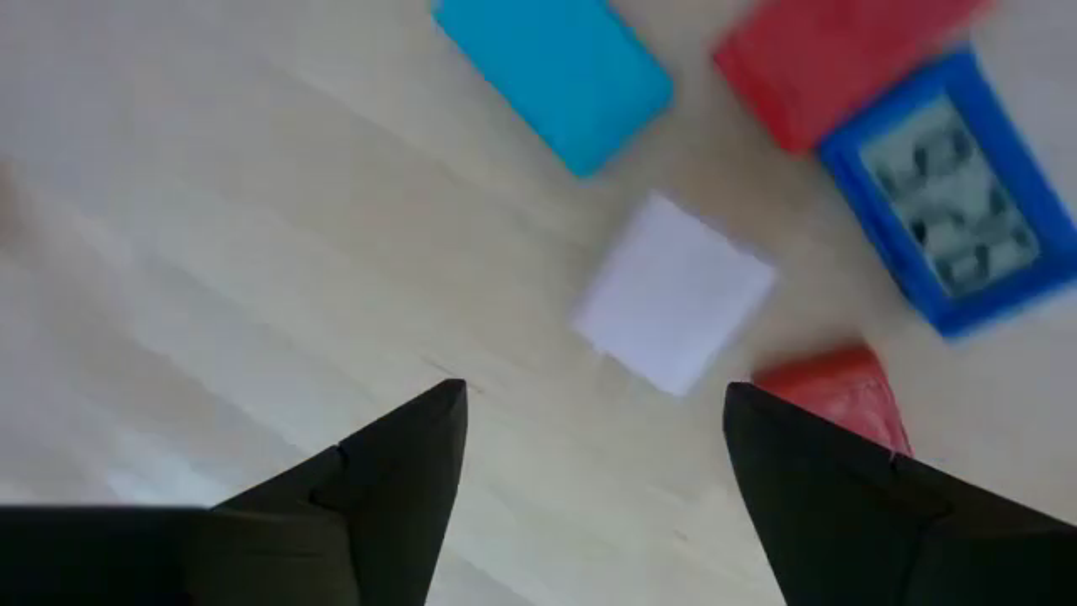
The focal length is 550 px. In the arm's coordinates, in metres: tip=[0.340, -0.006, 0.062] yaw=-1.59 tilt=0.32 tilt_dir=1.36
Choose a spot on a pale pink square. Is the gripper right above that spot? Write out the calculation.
Pale pink square: at (675, 315)
Where the gripper would land: (632, 330)
Gap right in the image ≈ 0.012 m
Gap up in the image ≈ 0.005 m
Image right, in the arm's axes = (cos(yaw), sin(yaw)) = (cos(-1.59), sin(-1.59)) = (-0.019, -1.000)
Image up, in the arm's axes = (-sin(yaw), cos(yaw)) = (1.000, -0.019)
Move = gap right × image right + gap up × image up = 0.012 × (-0.019, -1.000) + 0.005 × (1.000, -0.019) = (0.005, -0.012) m
Goal = tip + move = (0.340, -0.006) + (0.005, -0.012) = (0.345, -0.018) m
Distance to move = √(0.005² + (-0.012)²) = 0.013 m
Lined up (within 0.02 m)? 0.013 < 0.02, so yes
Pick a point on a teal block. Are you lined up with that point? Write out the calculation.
Teal block: at (559, 68)
Where the gripper would land: (632, 330)
Gap right in the image ≈ -0.023 m
Gap up in the image ≈ 0.070 m
Image right, in the arm's axes = (cos(yaw), sin(yaw)) = (cos(-1.59), sin(-1.59)) = (-0.019, -1.000)
Image up, in the arm's axes = (-sin(yaw), cos(yaw)) = (1.000, -0.019)
Move = gap right × image right + gap up × image up = -0.023 × (-0.019, -1.000) + 0.070 × (1.000, -0.019) = (0.070, 0.022) m
Goal = tip + move = (0.340, -0.006) + (0.070, 0.022) = (0.410, 0.016) m
Distance to move = √(0.070² + 0.022²) = 0.073 m
Lined up (within 0.02 m)? 0.073 ≥ 0.02, so no
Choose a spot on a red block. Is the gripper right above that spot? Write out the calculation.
Red block: at (840, 393)
Where the gripper would land: (632, 330)
Gap right in the image ≈ 0.057 m
Gap up in the image ≈ -0.018 m
Image right, in the arm's axes = (cos(yaw), sin(yaw)) = (cos(-1.59), sin(-1.59)) = (-0.019, -1.000)
Image up, in the arm's axes = (-sin(yaw), cos(yaw)) = (1.000, -0.019)
Move = gap right × image right + gap up × image up = 0.057 × (-0.019, -1.000) + (-0.018) × (1.000, -0.019) = (-0.019, -0.057) m
Goal = tip + move = (0.340, -0.006) + (-0.019, -0.057) = (0.321, -0.063) m
Distance to move = √((-0.019)² + (-0.057)²) = 0.060 m
Lined up (within 0.02 m)? 0.060 ≥ 0.02, so no
